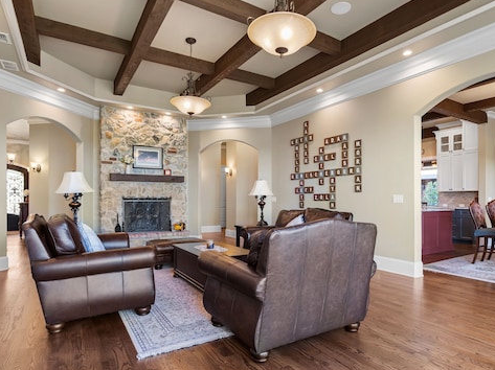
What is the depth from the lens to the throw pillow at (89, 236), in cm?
298.0
